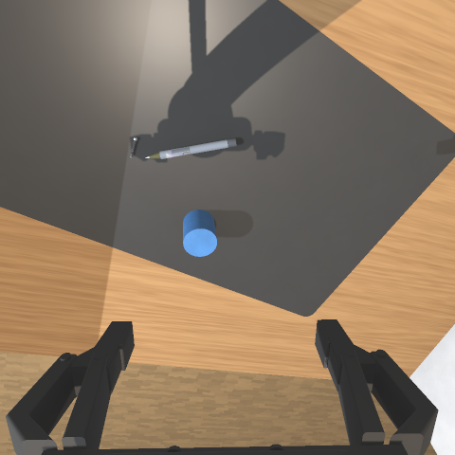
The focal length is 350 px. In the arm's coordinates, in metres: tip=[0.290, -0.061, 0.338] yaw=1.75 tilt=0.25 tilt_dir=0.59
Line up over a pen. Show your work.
Pen: at (194, 149)
Where the gripper would land: (200, 148)
Gap right in the image: about -0.007 m
Gap up in the image: about -0.001 m
Image right, in the arm's axes = (cos(yaw), sin(yaw)) = (cos(1.75), sin(1.75)) = (-0.178, 0.984)
Image up, in the arm's axes = (-sin(yaw), cos(yaw)) = (-0.984, -0.178)
Move = gap right * image right + gap up * image up = -0.007 * (-0.178, 0.984) + (-0.001) * (-0.984, -0.178) = (0.002, -0.007) m
New position = tip + move = (0.290, -0.061) + (0.002, -0.007) = (0.292, -0.068) m
Length of the move = sqrt(0.002^2 + (-0.007)^2) = 0.007 m
Lined up before moving (within 0.02 m)? 0.007 < 0.02, so yes
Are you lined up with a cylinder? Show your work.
Cylinder: at (199, 233)
Where the gripper would land: (200, 148)
Gap right in the image: about -0.007 m
Gap up in the image: about -0.102 m
Image right, in the arm's axes = (cos(yaw), sin(yaw)) = (cos(1.75), sin(1.75)) = (-0.178, 0.984)
Image up, in the arm's axes = (-sin(yaw), cos(yaw)) = (-0.984, -0.178)
Move = gap right * image right + gap up * image up = -0.007 * (-0.178, 0.984) + (-0.102) * (-0.984, -0.178) = (0.102, 0.011) m
New position = tip + move = (0.290, -0.061) + (0.102, 0.011) = (0.392, -0.050) m
Length of the move = sqrt(0.102^2 + 0.011^2) = 0.103 m
Lined up (within 0.02 m)? 0.103 >= 0.02, so no
